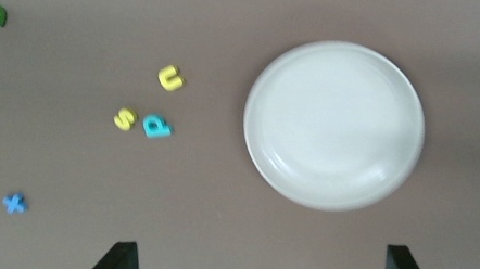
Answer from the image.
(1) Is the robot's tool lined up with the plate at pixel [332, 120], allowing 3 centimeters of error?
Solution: no
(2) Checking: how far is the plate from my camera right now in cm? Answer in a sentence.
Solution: Relative to the camera, the plate sits at a depth of 48.4 centimeters.
